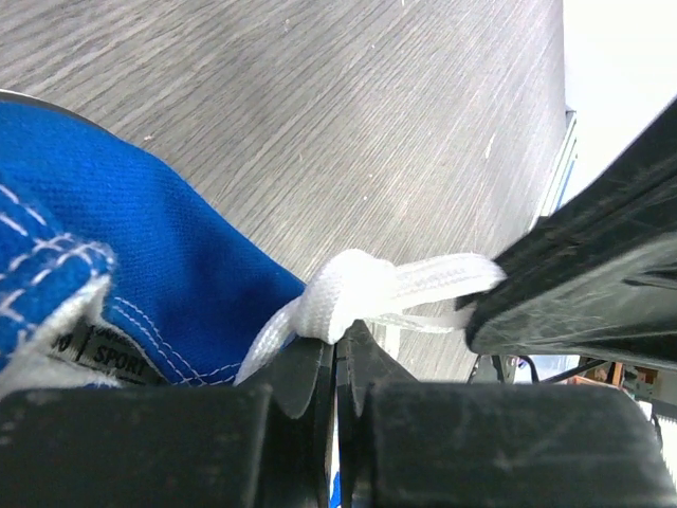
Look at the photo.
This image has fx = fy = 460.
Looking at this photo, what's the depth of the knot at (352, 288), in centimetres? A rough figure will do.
9
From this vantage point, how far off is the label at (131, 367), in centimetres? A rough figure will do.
8
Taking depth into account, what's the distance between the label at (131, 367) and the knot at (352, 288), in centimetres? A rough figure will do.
4
